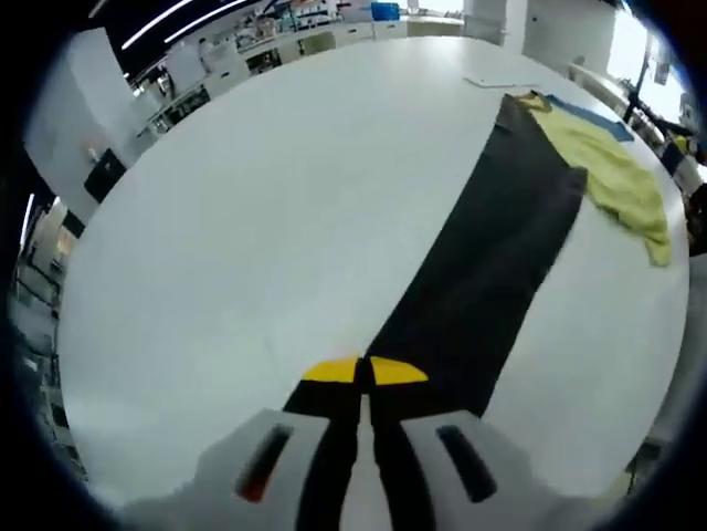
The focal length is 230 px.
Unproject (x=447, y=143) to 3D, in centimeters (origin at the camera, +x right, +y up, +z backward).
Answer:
(9.5, 13.1, -22.4)

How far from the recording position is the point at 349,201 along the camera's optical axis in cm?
20.0

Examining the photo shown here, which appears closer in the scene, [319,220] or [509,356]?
[509,356]

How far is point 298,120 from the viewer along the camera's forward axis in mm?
294

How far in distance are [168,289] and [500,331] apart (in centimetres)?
31.3

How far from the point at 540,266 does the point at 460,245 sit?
0.237 ft

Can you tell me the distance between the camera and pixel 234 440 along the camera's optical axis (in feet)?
0.15

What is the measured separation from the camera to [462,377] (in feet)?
0.39

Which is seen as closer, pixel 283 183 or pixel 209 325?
pixel 209 325

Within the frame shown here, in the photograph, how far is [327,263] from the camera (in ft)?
0.57

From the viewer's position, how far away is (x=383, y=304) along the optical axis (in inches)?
6.07

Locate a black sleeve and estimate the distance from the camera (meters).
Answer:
(497, 243), 0.159 meters

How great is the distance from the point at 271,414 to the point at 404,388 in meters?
0.05

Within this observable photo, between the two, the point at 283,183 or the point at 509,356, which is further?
the point at 283,183

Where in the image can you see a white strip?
(495, 80)

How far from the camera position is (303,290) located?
0.17 meters

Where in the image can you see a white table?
(254,221)

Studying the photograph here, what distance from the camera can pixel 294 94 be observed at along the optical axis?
1.179 feet

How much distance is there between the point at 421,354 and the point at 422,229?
0.310 feet

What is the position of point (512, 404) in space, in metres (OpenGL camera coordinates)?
(0.099, -0.095, -0.108)
